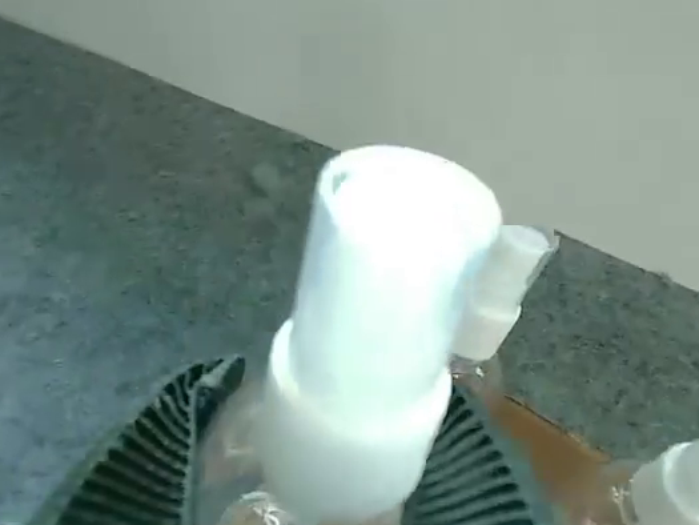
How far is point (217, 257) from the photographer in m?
0.326

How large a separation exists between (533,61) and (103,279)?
246 millimetres

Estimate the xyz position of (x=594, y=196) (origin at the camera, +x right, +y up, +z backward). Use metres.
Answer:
(0.136, 0.037, -0.338)

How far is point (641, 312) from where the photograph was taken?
0.331 m

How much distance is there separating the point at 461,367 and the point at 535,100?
7.46 inches

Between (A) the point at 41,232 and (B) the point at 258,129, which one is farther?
(B) the point at 258,129

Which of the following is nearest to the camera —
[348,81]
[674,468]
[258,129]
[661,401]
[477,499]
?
[477,499]

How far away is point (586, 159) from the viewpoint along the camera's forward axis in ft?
1.068

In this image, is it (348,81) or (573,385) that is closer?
(573,385)

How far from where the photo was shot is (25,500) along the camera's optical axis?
23.7 cm

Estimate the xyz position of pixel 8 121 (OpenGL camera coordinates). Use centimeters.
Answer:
(-21.9, 9.0, -38.0)

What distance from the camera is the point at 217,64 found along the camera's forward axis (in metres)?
0.397

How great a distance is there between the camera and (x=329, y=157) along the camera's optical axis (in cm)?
38.8

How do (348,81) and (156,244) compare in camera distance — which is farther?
(348,81)

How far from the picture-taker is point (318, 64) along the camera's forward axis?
362mm

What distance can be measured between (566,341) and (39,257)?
0.914 feet

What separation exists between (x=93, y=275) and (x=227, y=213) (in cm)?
8.0

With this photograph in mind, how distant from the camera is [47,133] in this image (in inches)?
14.79

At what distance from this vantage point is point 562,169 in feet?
1.102

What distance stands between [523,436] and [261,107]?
26.7 cm

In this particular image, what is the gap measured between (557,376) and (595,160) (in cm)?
11.7

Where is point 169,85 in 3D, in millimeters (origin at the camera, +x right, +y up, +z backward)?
(-128, 126, -422)

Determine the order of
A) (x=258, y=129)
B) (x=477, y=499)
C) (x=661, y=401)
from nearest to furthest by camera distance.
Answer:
(x=477, y=499)
(x=661, y=401)
(x=258, y=129)
